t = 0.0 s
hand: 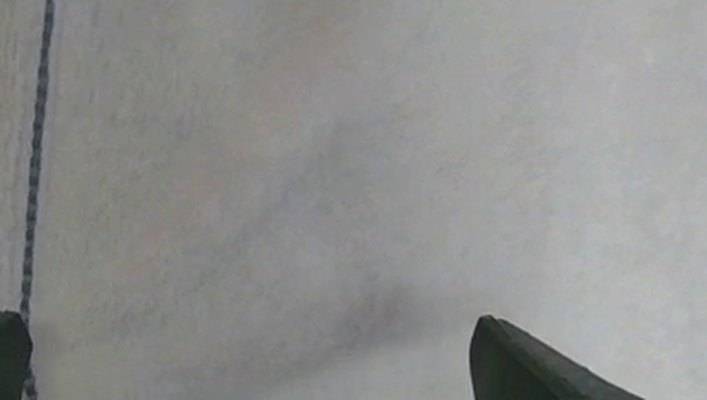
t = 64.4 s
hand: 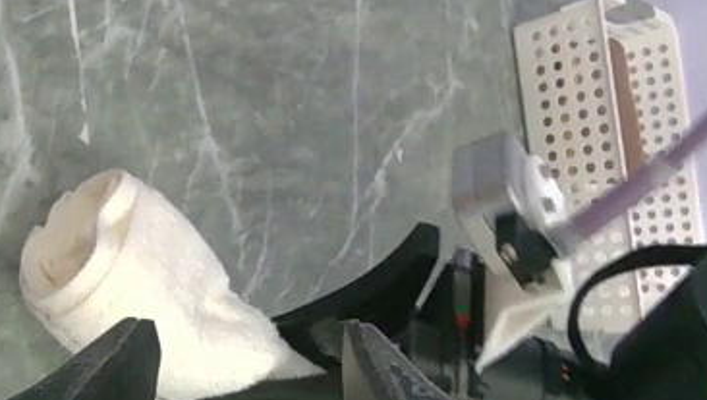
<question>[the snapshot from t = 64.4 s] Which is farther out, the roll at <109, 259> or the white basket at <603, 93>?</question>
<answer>Looks like the white basket.</answer>
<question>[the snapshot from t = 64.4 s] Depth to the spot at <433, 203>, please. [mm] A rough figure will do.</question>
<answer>Somewhere near 612mm.</answer>
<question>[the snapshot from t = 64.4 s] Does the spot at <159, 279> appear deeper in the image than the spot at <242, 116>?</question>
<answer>no</answer>
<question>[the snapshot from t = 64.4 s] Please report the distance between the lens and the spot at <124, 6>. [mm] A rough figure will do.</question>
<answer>It's roughly 407mm from the lens.</answer>
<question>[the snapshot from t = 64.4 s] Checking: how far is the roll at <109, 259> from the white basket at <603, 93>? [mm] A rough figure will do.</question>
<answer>They're about 498mm apart.</answer>
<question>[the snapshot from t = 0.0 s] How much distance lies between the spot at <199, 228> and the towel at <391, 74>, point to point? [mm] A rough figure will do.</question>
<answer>They're about 61mm apart.</answer>
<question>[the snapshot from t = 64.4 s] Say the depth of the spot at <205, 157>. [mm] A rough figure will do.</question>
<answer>About 438mm.</answer>
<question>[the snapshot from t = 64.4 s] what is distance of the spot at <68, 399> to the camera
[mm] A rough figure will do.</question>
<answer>Estimated at 97mm.</answer>
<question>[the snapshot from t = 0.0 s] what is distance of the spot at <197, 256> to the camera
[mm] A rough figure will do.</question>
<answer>Roughly 185mm.</answer>
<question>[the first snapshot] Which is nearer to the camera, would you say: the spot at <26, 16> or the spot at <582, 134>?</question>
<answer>The closer one is the spot at <26, 16>.</answer>
